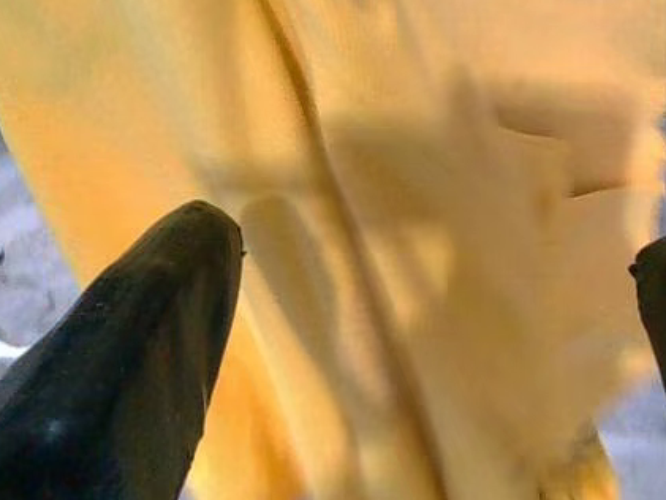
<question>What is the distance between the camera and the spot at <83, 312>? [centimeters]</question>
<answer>Approximately 7.3cm</answer>
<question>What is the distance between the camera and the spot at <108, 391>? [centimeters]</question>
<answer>Approximately 6.5cm</answer>
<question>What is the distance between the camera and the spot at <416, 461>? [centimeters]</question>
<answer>Approximately 14.4cm</answer>
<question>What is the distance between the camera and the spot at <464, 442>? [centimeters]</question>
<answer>Approximately 13.4cm</answer>
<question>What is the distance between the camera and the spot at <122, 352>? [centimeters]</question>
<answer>Approximately 6.9cm</answer>
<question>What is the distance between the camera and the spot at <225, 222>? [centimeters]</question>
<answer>Approximately 10.0cm</answer>
